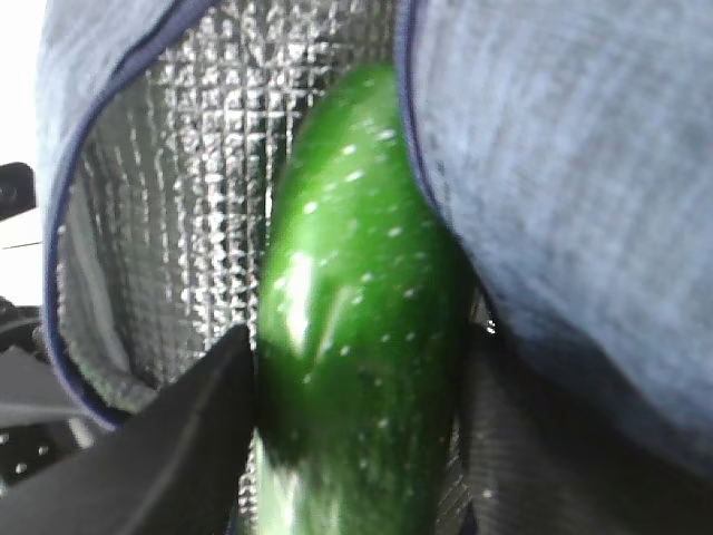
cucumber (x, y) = column 361, row 323
